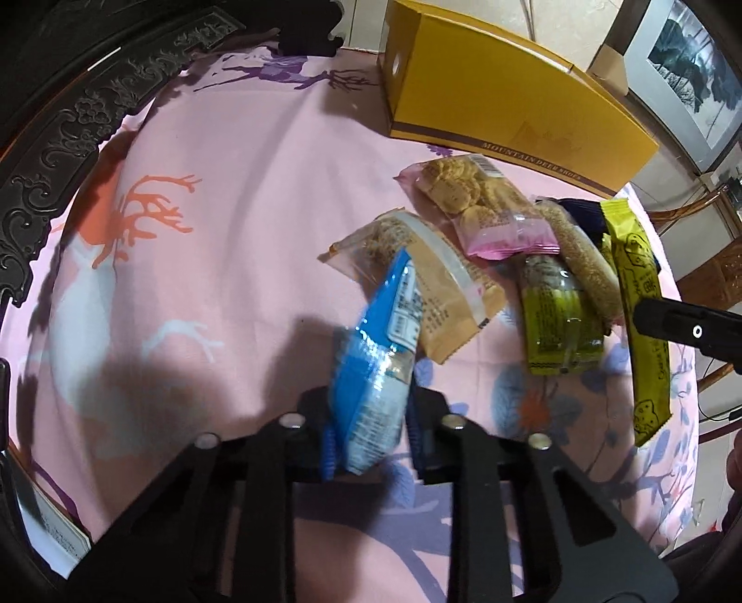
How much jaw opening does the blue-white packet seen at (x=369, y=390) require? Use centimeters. 2.3
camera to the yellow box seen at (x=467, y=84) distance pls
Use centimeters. 17.1
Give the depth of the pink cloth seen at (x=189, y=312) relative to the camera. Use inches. 5.0
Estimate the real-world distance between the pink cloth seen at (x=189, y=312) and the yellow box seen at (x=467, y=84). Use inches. 9.8
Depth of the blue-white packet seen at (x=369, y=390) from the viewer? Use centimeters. 7.9
